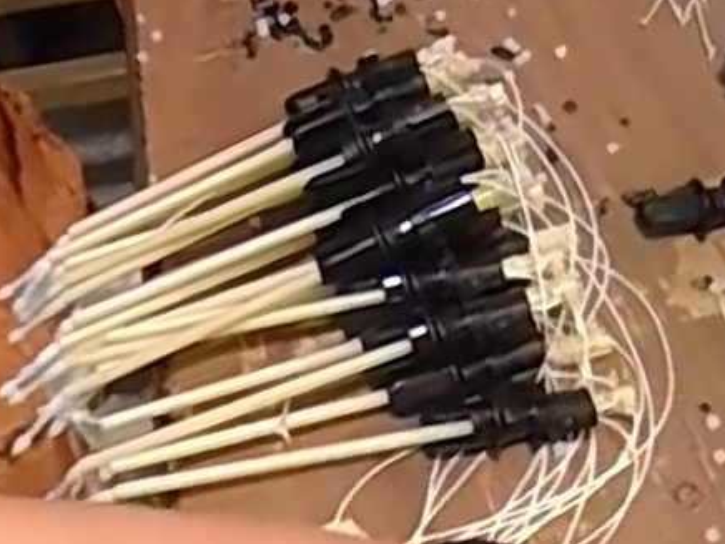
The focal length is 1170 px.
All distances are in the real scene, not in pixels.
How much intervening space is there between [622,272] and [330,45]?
0.199m

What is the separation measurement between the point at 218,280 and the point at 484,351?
11.9 centimetres

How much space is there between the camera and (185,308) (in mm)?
494

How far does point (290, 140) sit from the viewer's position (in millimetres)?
523

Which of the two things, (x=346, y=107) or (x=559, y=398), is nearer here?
(x=559, y=398)

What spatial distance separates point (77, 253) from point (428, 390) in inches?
6.34

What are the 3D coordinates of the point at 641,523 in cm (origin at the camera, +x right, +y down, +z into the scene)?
(10.6, 9.6, 44.5)

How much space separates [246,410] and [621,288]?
16.7 centimetres

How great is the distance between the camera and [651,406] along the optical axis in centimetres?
47.2

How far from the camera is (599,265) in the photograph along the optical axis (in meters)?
0.507

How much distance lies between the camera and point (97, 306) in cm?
49.6

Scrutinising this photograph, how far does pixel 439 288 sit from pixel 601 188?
120mm

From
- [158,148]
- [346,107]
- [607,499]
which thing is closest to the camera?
[607,499]

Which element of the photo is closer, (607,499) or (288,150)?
(607,499)

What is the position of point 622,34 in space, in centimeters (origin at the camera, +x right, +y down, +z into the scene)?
(13.2, -12.1, 58.4)

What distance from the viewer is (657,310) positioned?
49.4 centimetres

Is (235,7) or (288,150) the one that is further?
(235,7)

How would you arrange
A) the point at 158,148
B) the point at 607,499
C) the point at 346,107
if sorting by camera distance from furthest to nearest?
1. the point at 158,148
2. the point at 346,107
3. the point at 607,499

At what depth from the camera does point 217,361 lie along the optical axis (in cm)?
49.8

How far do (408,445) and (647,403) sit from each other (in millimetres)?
99

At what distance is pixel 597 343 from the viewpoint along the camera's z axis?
478 mm

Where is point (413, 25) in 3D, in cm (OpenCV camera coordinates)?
(2.6, -12.7, 60.3)

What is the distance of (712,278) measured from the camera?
50.1 centimetres
